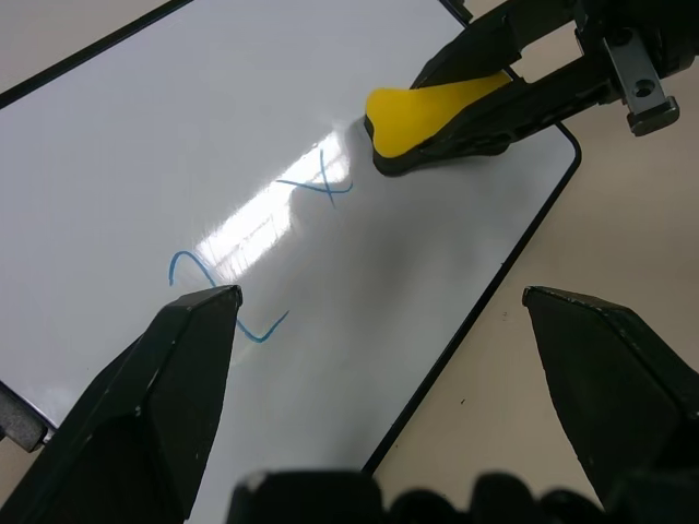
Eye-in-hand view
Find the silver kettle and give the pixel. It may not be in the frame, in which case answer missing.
missing
Work out whether the spot at pixel (663, 360) or the spot at pixel (322, 360) is the more distant one.
The spot at pixel (322, 360).
Give a pixel on an eraser, and its distance along the optical axis in inches. It may not be in the frame, in which case answer missing.
(431, 109), 7.4 in
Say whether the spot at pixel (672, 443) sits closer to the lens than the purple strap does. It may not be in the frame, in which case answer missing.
missing
